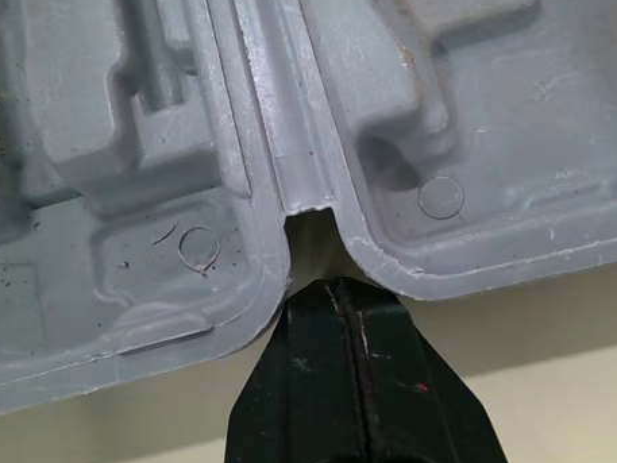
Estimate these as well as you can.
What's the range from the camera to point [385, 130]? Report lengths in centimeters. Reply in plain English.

From the viewpoint of this photo, point [385, 130] is 8.9 cm away.

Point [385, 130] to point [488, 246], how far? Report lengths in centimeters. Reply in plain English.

Measured in 3D, the distance from point [385, 130] to point [488, 246] is 2.5 cm.

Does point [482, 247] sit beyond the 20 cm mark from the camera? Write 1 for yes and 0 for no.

0

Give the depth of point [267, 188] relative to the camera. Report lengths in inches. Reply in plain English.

Measured from the camera, point [267, 188] is 3.3 in away.

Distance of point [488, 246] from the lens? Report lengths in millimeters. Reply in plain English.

Relative to the camera, point [488, 246] sits at a depth of 79 mm.

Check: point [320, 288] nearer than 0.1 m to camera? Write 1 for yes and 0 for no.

1

